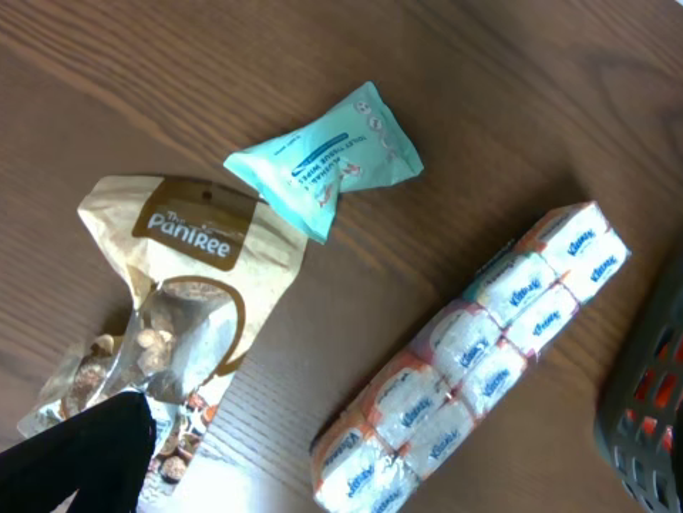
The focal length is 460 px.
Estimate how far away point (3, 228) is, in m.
0.329
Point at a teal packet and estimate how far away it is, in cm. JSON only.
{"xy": [350, 154], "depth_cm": 32.6}
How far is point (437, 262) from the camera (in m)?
0.378
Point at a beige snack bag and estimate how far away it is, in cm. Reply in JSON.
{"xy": [202, 250], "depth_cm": 31.0}
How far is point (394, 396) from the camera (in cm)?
30.2
